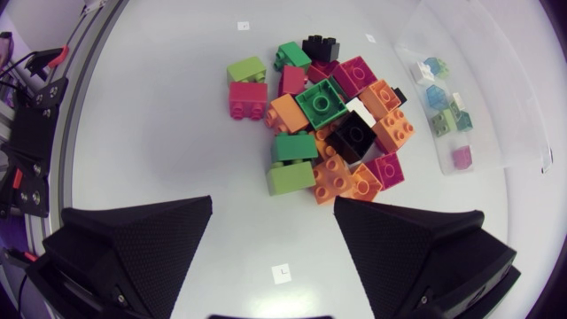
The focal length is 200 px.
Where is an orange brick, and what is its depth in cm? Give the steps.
Location: (286, 119)
Endpoints: (273, 100), (292, 132)
Size in the image = sqrt((292 - 273)^2 + (132 - 100)^2) = 37 px
True size: about 3.1 cm
Distance from the camera = focal length * true size / size in the image = 200 * 3.1 / 37 = 16.8 cm
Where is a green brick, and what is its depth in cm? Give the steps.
Location: (290, 178)
Endpoints: (287, 166), (293, 190)
Size in the image = sqrt((293 - 287)^2 + (190 - 166)^2) = 25 px
True size: about 1.8 cm
Distance from the camera = focal length * true size / size in the image = 200 * 1.8 / 25 = 14.4 cm
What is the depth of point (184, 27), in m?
0.213
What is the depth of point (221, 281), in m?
0.143
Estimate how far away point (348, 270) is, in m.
0.161
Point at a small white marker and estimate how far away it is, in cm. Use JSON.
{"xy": [280, 270], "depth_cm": 15.3}
